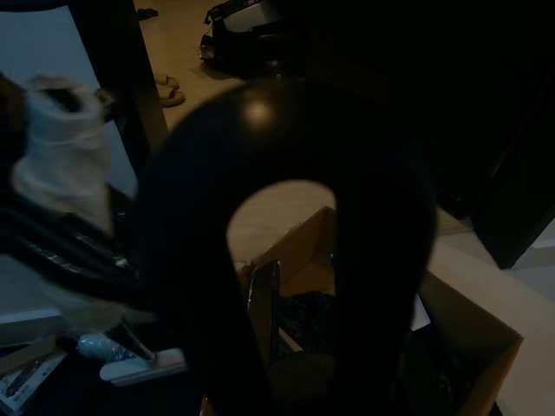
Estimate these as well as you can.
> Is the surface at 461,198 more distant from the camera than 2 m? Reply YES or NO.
NO.
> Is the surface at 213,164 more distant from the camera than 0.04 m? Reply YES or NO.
YES.
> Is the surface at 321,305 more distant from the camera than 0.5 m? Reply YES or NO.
YES.
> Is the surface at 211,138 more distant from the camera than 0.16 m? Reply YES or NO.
NO.
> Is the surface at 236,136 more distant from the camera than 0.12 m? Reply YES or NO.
NO.
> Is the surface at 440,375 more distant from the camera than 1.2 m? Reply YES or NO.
NO.
